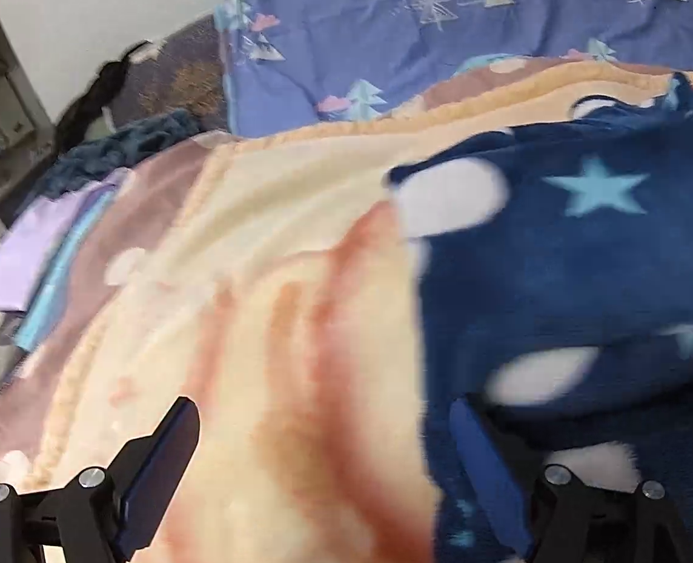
(1) farther from camera: the spot at x=338, y=376 than the spot at x=77, y=116?
Solution: no
(2) Check whether the camera can see a purple-blue sheet.
Solution: yes
(3) Tell me the distance from the camera to the spot at x=242, y=60. Measure in cm. Digits only.
Solution: 79.4
